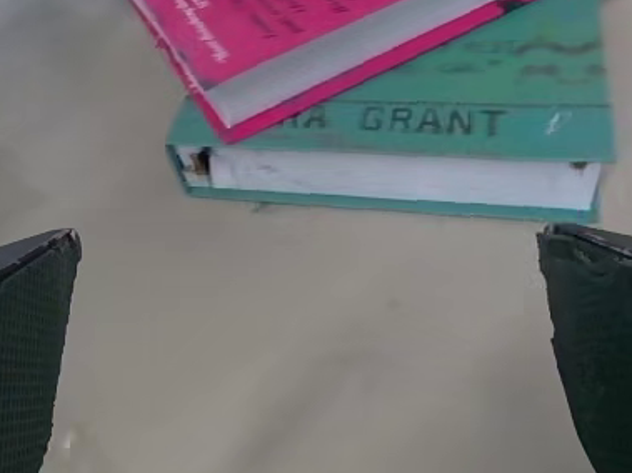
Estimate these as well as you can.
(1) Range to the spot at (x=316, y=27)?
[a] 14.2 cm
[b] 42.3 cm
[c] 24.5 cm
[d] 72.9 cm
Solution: [c]
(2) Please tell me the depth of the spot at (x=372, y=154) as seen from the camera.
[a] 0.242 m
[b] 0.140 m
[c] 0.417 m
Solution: [a]
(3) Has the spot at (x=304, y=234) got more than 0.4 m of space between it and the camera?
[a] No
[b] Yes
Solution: [a]
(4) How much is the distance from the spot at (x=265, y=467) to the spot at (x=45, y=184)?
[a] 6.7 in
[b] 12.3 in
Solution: [a]
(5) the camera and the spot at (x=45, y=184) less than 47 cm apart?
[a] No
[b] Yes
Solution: [b]
